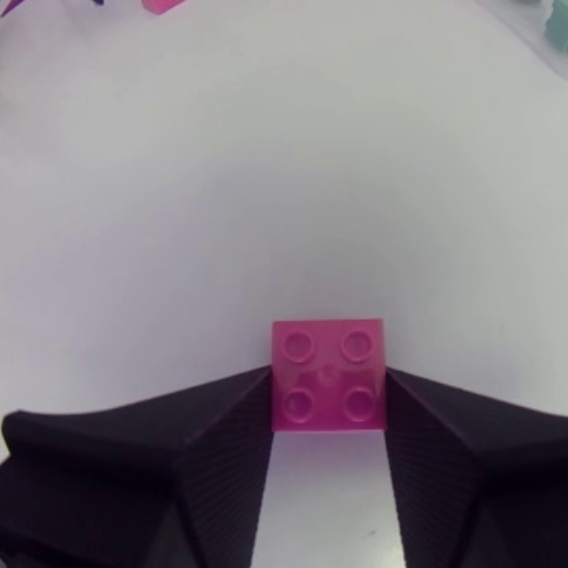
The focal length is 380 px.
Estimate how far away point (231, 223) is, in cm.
13.9
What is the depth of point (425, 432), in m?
0.063
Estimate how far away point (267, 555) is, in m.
0.099
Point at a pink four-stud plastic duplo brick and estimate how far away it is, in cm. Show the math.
Position in the image: (328, 353)
Endpoints: (328, 321), (328, 430)
Apparent size = 430 − 321 = 109 px
Real size ≈ 3.1 cm
Distance = focal length × real size / apparent size = 380 × 3.1 / 109 = 10.8 cm
